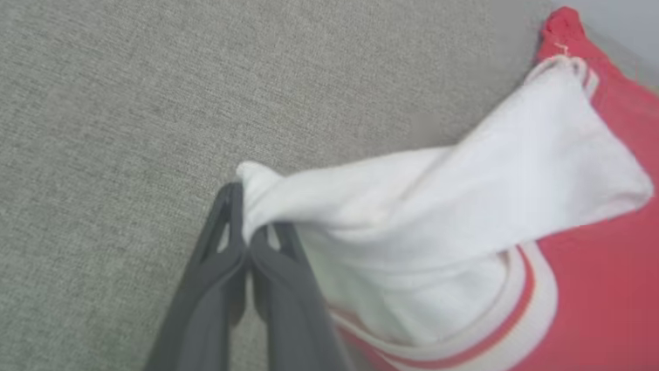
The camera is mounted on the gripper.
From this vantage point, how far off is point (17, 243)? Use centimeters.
The depth is 13.1 centimeters.

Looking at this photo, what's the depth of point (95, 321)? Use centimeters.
Looks like 13.4 centimeters.

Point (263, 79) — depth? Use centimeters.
Looks like 20.2 centimeters.

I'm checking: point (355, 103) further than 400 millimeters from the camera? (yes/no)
no

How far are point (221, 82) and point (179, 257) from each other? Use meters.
It comes to 0.083 meters.

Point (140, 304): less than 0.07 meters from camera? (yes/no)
no

